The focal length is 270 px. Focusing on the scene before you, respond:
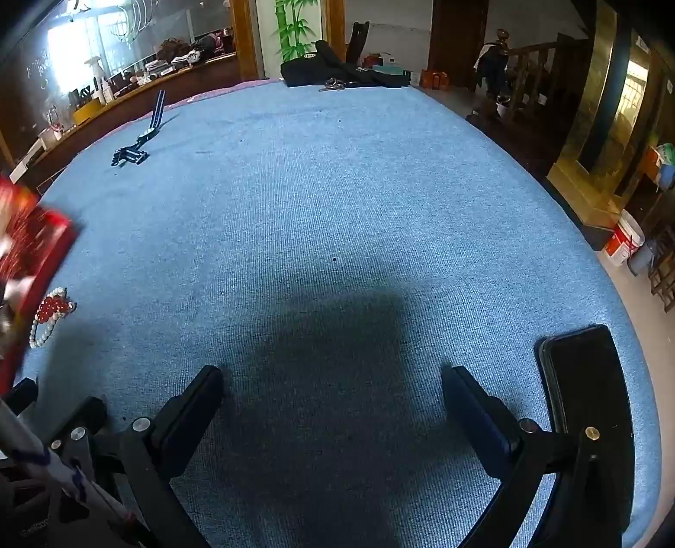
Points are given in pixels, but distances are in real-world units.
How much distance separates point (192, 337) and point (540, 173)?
6.901ft

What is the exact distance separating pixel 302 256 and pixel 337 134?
0.178 meters

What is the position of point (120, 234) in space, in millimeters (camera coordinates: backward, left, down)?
(-181, 197, -41)

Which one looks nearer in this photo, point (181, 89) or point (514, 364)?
point (514, 364)

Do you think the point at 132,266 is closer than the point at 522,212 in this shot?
Yes

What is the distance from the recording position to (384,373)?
0.112m

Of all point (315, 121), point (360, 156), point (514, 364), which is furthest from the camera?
point (315, 121)

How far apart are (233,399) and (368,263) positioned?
101 millimetres

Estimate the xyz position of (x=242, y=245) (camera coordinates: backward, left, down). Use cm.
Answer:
(-16.2, 6.1, -1.9)

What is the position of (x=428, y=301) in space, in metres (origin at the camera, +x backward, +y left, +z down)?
(-0.134, -0.048, 0.014)

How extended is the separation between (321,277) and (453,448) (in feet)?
0.361

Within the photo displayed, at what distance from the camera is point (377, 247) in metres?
0.157

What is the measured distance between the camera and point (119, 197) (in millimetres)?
221

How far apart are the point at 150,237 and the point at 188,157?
134 mm

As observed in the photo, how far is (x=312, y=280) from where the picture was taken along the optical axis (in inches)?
5.66

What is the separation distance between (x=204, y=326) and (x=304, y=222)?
3.57 inches

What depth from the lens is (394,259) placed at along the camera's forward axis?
0.497ft

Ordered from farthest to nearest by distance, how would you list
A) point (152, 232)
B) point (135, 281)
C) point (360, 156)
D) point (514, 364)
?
1. point (360, 156)
2. point (152, 232)
3. point (135, 281)
4. point (514, 364)

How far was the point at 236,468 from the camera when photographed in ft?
0.280

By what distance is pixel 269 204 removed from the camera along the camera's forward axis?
0.186m

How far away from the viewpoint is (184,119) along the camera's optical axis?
1.187 ft

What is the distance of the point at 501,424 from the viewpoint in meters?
0.061

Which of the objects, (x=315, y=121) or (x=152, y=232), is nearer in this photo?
(x=152, y=232)
